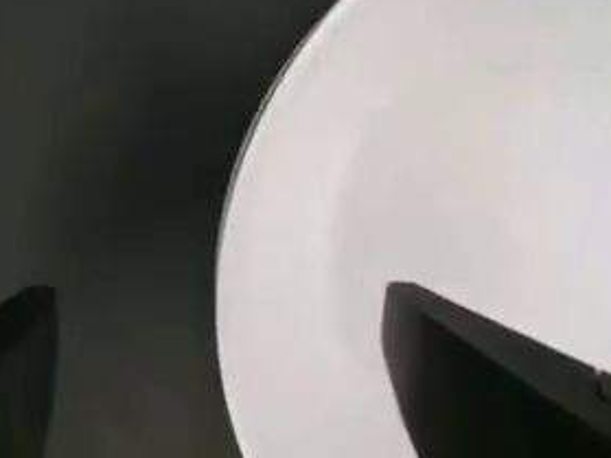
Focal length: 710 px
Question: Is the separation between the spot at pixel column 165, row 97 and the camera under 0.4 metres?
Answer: yes

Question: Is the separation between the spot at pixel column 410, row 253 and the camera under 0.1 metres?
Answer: no

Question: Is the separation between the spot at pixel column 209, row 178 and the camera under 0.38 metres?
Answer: yes

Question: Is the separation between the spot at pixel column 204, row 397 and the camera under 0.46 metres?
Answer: yes

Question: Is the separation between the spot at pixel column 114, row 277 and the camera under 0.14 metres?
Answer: no

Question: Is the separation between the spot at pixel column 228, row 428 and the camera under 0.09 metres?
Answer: no

